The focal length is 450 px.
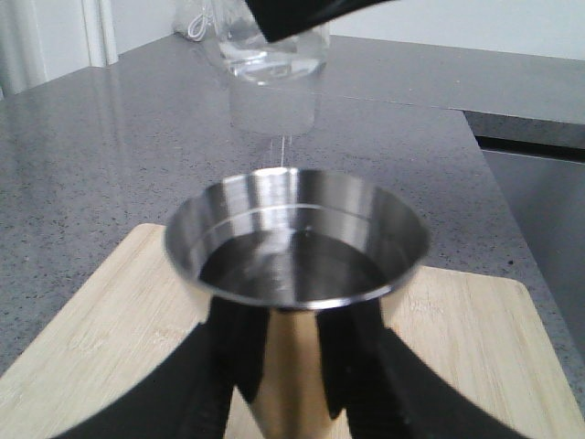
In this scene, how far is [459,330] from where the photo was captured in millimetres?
267

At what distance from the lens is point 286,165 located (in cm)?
49.5

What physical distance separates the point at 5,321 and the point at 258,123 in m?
0.396

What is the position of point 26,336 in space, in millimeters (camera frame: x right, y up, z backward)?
(-153, -78, -263)

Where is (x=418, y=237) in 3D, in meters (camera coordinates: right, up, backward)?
(0.022, -0.006, -0.080)

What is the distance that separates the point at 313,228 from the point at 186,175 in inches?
14.68

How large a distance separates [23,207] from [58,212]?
1.23 inches

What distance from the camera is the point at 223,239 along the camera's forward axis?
0.322 ft

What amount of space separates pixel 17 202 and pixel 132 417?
1.274 ft

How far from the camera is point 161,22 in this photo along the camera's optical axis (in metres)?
1.030

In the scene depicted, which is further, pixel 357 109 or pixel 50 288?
pixel 357 109

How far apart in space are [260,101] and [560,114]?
48.8cm

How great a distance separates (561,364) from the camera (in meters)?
0.271

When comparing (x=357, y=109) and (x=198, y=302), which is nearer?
(x=198, y=302)

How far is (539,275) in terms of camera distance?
0.348m

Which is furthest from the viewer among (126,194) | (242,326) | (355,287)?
(126,194)

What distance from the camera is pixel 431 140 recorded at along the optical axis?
596 millimetres

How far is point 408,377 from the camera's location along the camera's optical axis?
80 mm

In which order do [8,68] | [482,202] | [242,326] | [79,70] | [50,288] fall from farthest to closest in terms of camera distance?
[79,70], [8,68], [482,202], [50,288], [242,326]

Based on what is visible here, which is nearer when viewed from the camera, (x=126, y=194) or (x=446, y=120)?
(x=126, y=194)

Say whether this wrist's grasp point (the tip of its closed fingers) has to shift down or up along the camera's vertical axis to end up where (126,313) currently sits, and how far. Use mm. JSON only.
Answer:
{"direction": "down", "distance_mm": 32}

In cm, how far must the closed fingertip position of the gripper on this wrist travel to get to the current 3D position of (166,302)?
17.5

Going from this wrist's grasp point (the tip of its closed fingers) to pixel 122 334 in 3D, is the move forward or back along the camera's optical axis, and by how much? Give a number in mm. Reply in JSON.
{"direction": "forward", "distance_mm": 132}

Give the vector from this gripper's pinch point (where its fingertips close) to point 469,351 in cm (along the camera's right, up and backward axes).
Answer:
(9.9, -5.1, -13.7)

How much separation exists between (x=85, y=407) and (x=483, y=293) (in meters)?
0.240

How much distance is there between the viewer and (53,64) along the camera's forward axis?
70.1cm

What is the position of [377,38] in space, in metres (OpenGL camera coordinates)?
(0.232, 0.448, -1.250)
